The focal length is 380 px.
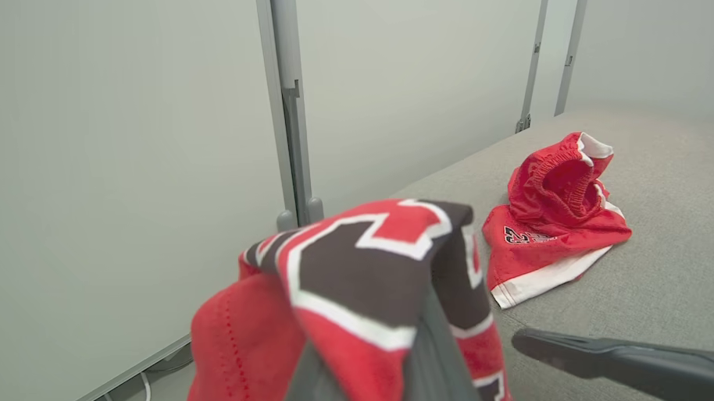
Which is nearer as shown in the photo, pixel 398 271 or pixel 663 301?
pixel 398 271

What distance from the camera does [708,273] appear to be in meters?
0.39

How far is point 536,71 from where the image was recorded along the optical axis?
4.571ft

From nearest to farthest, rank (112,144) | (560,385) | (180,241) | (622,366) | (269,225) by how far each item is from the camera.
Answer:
(622,366) < (560,385) < (112,144) < (180,241) < (269,225)

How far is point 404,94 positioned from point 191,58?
0.52 meters

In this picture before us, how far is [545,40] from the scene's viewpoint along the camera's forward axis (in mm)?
1313

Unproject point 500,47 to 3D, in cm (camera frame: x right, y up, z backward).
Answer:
(46.1, 49.3, -118.4)

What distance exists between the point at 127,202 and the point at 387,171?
23.52 inches

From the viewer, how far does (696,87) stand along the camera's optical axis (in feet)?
3.31

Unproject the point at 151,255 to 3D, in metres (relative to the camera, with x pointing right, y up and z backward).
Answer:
(-0.334, -0.091, -0.642)

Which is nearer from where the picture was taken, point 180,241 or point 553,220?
point 553,220

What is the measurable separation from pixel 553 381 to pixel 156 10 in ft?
2.19

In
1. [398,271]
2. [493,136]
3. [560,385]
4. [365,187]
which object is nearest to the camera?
[398,271]

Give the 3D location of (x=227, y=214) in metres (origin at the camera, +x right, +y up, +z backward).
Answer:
(-0.236, -0.027, -0.719)

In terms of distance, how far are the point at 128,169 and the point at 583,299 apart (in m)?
0.62

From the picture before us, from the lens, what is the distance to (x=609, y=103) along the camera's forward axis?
1221mm

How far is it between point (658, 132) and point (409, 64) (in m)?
0.59

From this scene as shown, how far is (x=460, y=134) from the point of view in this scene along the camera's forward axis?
3.944 ft

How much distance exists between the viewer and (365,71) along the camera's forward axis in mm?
836

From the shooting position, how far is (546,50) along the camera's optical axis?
1.32 m

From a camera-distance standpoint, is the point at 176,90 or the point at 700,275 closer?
the point at 700,275

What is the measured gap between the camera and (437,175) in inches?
27.58

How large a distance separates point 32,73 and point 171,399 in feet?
1.86
